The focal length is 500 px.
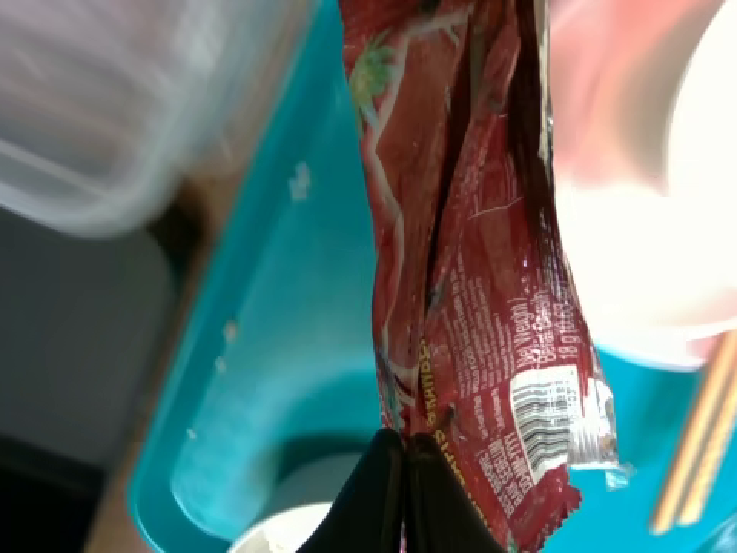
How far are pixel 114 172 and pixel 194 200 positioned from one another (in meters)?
0.033

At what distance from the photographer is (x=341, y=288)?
221mm

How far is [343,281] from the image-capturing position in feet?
0.721

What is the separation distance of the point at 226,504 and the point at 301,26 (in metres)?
0.234

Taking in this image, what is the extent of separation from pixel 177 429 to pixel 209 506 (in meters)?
0.056

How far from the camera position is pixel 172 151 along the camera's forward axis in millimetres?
204

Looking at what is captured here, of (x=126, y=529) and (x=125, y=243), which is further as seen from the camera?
(x=126, y=529)

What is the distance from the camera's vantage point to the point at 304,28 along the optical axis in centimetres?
18.1

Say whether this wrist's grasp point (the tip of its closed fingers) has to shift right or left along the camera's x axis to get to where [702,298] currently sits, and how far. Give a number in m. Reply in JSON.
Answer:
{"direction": "right", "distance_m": 0.123}

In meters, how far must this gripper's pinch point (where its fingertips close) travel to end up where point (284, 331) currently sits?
0.143

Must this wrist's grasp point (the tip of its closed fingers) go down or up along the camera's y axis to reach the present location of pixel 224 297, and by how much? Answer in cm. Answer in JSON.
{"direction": "up", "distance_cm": 2.5}

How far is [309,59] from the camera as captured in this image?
0.183 m

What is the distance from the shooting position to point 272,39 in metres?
0.184

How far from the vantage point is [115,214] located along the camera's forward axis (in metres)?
0.217

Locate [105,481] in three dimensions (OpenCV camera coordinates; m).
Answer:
(-0.137, 0.107, 0.269)

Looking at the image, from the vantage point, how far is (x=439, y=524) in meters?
0.060

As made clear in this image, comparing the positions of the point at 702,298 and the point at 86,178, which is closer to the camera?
the point at 702,298

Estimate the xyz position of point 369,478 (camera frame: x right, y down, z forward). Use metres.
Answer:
(0.000, 0.029, 0.072)

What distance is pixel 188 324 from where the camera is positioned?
0.766 feet

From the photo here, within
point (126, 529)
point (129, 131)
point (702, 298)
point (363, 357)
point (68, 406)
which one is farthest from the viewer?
point (126, 529)

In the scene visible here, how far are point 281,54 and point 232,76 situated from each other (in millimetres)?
21

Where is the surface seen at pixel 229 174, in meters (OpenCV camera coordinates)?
(-0.056, -0.042, 0.208)

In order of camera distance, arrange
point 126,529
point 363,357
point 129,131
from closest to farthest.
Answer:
point 129,131 < point 363,357 < point 126,529

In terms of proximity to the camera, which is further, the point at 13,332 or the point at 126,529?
the point at 126,529

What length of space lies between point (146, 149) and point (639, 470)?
273 millimetres

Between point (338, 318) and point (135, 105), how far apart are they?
0.387 ft

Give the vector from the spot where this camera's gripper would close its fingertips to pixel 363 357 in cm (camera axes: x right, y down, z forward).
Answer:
(-0.8, 0.3, 13.7)
